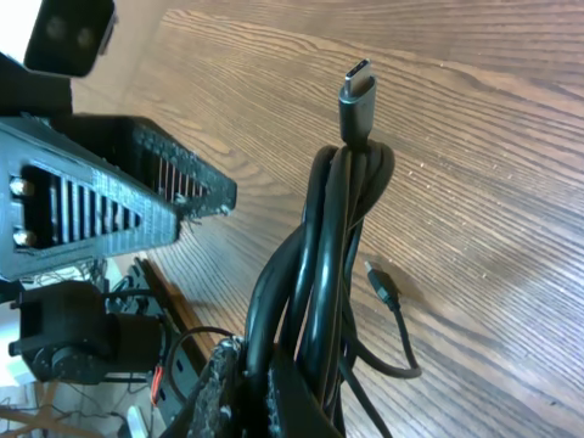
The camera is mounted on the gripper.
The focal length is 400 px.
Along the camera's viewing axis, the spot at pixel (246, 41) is 55cm out.
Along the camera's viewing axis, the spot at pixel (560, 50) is 28cm out.
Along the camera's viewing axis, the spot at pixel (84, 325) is 35cm out.
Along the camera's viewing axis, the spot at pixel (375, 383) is 30cm out.
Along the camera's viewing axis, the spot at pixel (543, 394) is 23cm out.
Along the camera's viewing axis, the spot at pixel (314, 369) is 8cm out.
